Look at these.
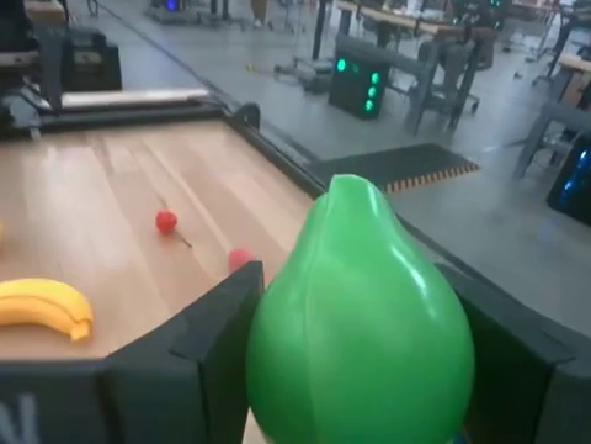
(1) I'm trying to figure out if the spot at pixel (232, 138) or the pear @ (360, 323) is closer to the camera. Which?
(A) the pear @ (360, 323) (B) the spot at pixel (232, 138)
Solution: (A)
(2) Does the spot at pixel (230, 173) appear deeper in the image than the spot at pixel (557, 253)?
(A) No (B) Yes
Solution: (A)
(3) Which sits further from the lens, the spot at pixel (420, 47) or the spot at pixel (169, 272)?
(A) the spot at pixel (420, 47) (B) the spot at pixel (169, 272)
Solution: (A)
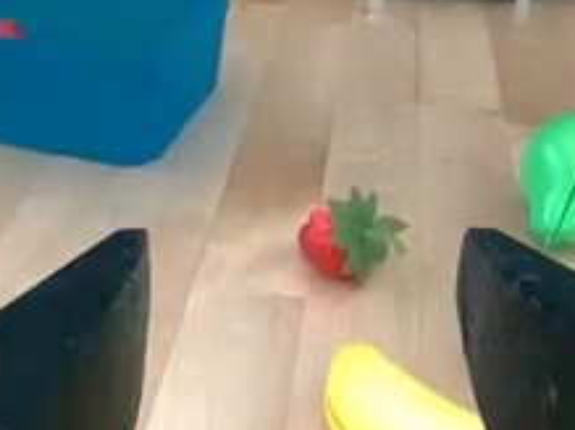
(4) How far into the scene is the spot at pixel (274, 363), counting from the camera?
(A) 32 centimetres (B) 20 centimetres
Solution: (A)
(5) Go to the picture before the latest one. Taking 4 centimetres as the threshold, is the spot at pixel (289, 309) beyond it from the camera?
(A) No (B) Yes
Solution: (B)
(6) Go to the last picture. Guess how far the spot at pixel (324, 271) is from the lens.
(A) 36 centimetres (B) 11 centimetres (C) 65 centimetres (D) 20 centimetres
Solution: (A)
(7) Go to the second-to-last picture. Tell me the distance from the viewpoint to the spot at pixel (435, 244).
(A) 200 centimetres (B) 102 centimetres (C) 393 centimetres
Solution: (A)
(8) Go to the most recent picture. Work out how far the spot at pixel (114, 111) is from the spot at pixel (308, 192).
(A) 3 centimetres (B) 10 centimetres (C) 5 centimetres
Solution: (B)
